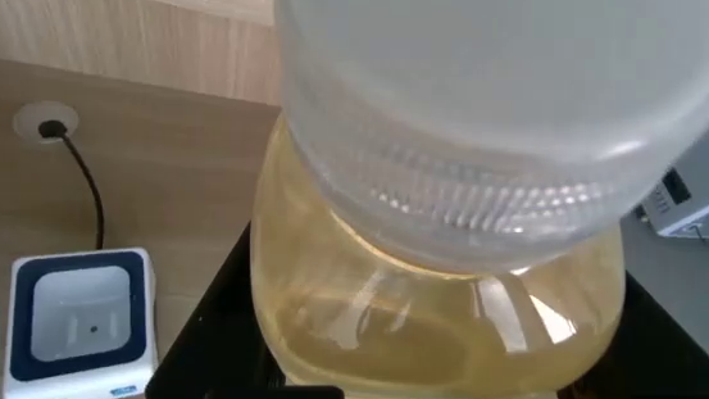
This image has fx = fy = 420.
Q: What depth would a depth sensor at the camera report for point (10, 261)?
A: 39.0 cm
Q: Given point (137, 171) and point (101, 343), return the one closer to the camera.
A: Point (101, 343)
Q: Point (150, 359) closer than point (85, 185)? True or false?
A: True
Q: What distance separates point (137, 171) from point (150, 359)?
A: 23.4 cm
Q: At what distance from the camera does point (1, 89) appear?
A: 47.8 cm
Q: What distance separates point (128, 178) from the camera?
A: 48.1 cm
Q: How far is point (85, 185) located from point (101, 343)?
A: 20.1 cm
